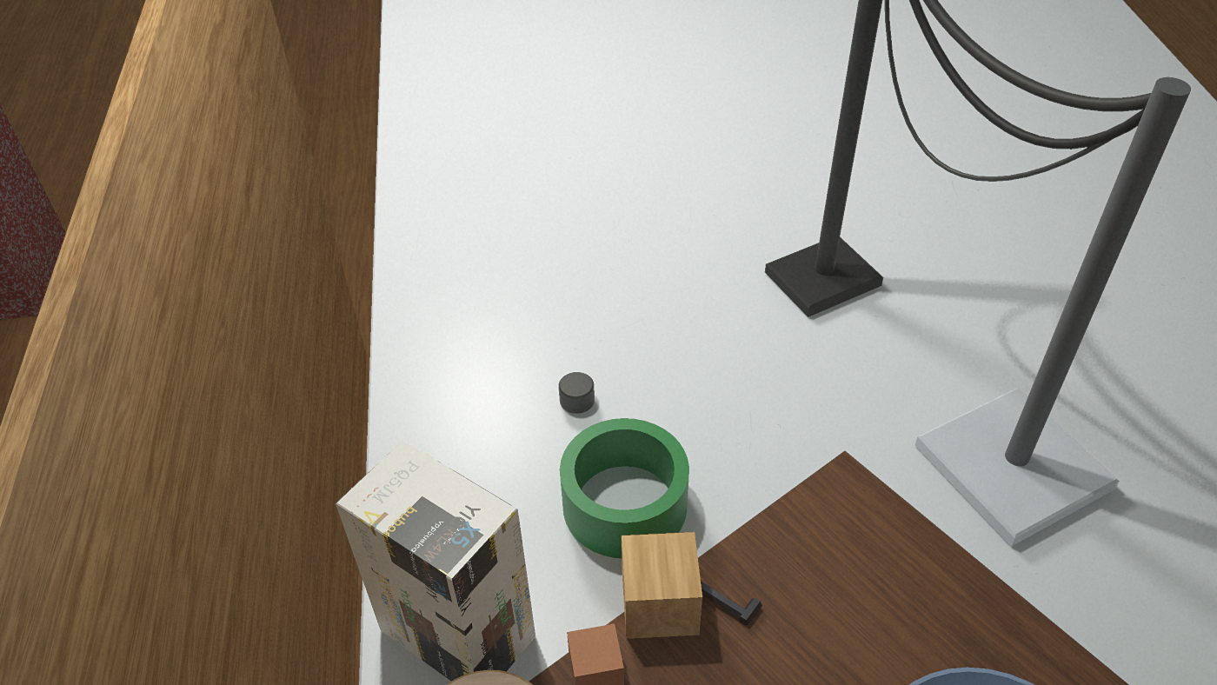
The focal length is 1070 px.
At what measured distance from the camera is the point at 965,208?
1.086 meters

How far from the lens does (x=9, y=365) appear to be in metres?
2.080

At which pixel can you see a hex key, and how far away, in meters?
[731, 605], 0.770 meters

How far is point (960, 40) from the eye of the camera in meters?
0.732

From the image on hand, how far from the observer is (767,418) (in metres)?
0.901

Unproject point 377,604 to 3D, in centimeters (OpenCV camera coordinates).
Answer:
(-15.9, 18.1, 73.4)

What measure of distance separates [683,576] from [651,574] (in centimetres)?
2.2

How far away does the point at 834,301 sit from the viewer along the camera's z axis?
98.4 cm

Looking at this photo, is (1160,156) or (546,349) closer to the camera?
(1160,156)

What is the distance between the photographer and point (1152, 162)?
628 mm

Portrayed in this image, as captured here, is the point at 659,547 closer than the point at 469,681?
No

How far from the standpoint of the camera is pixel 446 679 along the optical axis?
744mm

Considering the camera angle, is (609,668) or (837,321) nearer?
(609,668)

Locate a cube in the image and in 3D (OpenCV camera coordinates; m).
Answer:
(595, 656), at (-0.008, 0.212, 0.717)

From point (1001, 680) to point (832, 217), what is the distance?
419 millimetres

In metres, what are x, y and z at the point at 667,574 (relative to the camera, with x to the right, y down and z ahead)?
(0.041, 0.161, 0.738)

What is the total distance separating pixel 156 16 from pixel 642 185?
19.80 inches

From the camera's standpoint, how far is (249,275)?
4.104ft

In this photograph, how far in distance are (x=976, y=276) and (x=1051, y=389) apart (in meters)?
0.260
